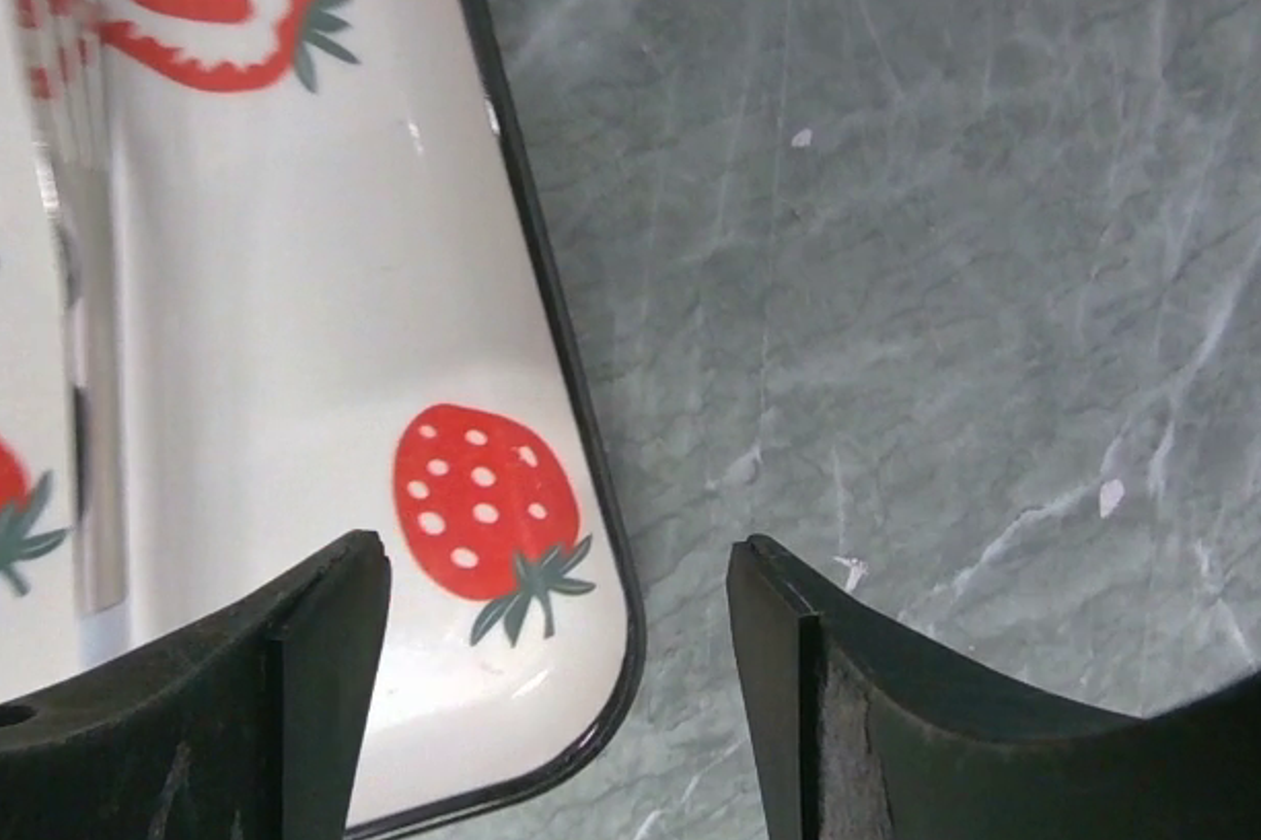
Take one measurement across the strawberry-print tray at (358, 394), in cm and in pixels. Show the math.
Actual span ≈ 10.9 cm
Edges: (126, 406), (583, 385)
Span in the image = √((583 − 126)² + (406 − 385)²) = 457 px
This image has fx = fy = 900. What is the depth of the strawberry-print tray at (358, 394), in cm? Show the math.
Distance = focal length × actual span / span in the image = 900 × 10.9 / 457 = 21.5 cm
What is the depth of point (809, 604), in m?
0.11
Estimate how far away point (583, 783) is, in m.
0.24
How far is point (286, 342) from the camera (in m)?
0.21
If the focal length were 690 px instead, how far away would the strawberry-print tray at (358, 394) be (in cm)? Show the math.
Distance = focal length × actual span / span in the image = 690 × 10.9 / 457 = 16.5 cm
